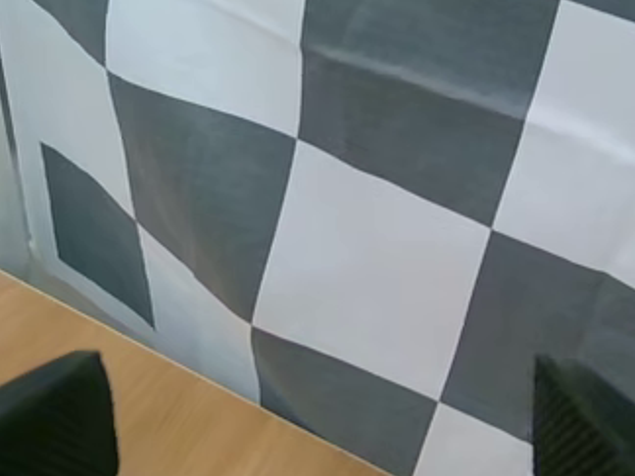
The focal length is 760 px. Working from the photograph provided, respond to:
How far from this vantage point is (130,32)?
0.571 m

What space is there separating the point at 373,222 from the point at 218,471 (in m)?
0.230

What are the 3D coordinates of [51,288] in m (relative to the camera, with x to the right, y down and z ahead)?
(-0.289, 0.054, 0.882)

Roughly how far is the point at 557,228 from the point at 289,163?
0.198 meters

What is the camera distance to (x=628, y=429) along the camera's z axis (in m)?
0.086

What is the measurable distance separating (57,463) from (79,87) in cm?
59.4

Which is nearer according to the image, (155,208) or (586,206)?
(586,206)

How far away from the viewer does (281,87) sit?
1.723 ft

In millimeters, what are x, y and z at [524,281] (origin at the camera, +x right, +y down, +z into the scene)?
(136, 28, 491)

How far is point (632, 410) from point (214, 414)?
57.9cm

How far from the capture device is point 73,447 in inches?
4.27

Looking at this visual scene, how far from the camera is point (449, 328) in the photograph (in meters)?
0.539

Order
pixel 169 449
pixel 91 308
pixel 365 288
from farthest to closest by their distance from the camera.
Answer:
1. pixel 91 308
2. pixel 169 449
3. pixel 365 288

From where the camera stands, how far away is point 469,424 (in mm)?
566

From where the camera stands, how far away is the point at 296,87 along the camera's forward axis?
518mm

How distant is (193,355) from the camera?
2.380 ft

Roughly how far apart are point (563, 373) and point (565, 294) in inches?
15.59

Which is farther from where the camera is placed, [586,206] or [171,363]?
[171,363]

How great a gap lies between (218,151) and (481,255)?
0.212m

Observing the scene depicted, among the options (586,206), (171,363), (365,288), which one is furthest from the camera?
(171,363)

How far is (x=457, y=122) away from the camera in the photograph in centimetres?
46.7

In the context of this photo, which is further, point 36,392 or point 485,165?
point 485,165

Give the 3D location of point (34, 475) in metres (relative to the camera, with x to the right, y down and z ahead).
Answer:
(-0.034, 0.029, 0.100)
